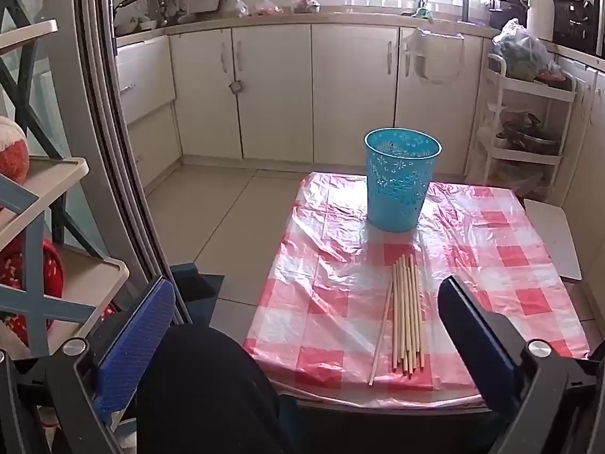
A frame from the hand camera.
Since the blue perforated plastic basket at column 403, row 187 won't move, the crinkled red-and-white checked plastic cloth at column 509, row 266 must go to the left in the image to meet it.
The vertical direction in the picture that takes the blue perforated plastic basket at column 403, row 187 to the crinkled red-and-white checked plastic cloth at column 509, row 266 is down.
